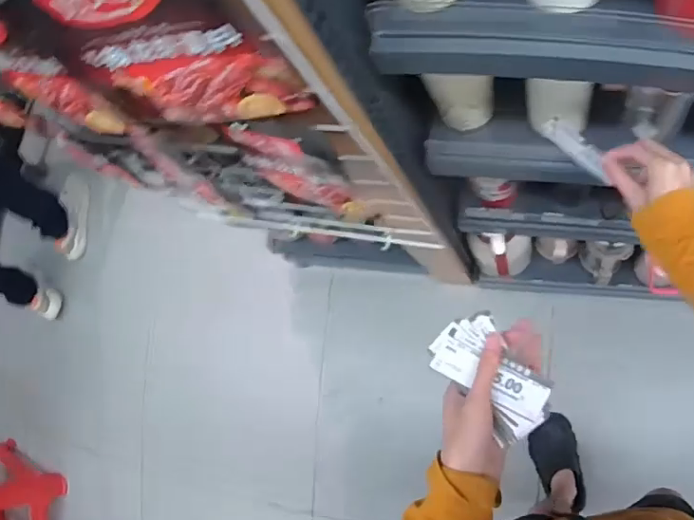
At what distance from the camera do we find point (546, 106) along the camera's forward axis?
60.3 centimetres

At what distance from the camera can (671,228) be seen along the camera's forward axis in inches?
17.48

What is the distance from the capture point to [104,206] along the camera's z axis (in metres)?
1.871

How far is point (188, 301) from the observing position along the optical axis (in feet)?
5.500

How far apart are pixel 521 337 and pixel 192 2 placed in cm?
38.0

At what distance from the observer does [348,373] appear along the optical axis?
1584 millimetres

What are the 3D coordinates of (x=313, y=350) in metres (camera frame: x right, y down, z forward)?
(-0.098, 0.248, 1.606)

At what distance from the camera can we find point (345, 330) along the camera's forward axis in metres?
1.580

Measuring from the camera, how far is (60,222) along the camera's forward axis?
184.6 centimetres

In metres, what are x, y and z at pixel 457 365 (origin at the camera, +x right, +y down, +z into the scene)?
(0.090, 0.089, 0.477)

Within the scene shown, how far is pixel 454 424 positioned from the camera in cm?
46.4

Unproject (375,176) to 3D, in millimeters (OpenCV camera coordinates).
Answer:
(28, -81, 571)

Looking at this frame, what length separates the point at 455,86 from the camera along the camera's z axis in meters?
0.609
